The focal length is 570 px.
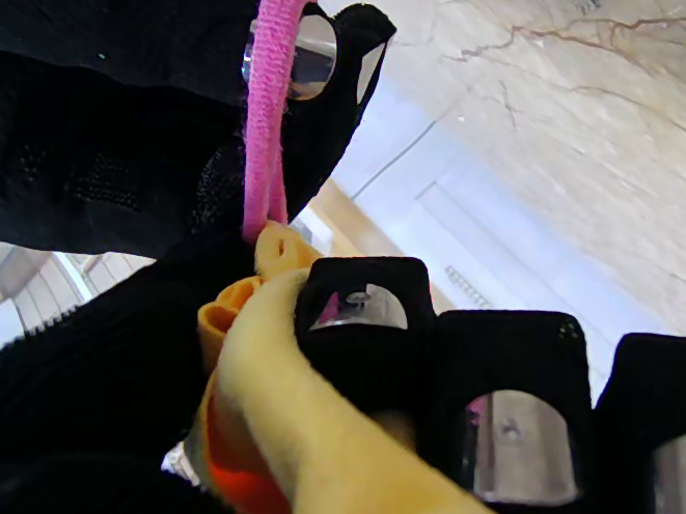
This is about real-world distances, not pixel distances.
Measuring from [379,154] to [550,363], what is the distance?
551 mm

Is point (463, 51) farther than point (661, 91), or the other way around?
point (463, 51)

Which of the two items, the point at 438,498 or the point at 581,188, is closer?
the point at 438,498

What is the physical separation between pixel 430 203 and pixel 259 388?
1.686 ft

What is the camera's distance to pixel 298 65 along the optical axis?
0.326 feet

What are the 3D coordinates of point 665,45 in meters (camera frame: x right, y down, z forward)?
(0.097, -0.063, 0.162)

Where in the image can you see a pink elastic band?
(269,101)

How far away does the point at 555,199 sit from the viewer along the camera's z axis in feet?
1.362

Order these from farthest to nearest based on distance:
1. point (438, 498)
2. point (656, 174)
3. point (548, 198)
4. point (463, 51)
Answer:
1. point (548, 198)
2. point (463, 51)
3. point (656, 174)
4. point (438, 498)

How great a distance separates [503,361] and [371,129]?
57.1 centimetres

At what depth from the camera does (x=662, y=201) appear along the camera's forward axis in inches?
9.88

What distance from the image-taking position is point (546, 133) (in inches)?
12.39

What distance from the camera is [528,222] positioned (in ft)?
1.714

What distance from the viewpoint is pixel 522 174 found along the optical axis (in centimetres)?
43.9

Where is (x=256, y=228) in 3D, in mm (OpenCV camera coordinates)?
(-16, -5, 110)

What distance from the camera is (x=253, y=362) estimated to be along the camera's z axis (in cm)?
7.4

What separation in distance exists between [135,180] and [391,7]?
305mm

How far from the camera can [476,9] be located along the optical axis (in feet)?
0.862
